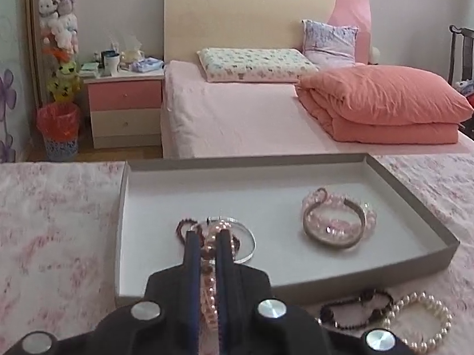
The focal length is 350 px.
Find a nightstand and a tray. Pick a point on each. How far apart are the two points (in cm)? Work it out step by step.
Nightstand: at (124, 101), depth: about 199.6 cm
Tray: at (261, 191), depth: about 41.9 cm
Offset across the image: about 65.8 cm
Depth offset = 199.6 - 41.9 = 157.7 cm
Total distance = sqrt(offset across the image^2 + depth offset^2) = sqrt(65.8^2 + 157.7^2) = 170.9 cm
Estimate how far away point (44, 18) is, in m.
1.839
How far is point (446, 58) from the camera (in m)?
2.601
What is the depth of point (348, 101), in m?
1.210
